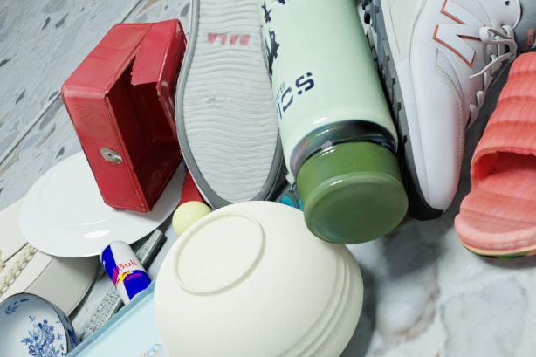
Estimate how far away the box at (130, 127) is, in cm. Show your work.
Edge pixels: (124, 22), (118, 209)
Physical size: about 18.4 cm
Apparent size = sqrt((124 - 118)^2 + (209 - 22)^2) = 187 px
Focal length: about 800 px
Distance = focal length * physical size / apparent size = 800 * 18.4 / 187 = 78.7 cm
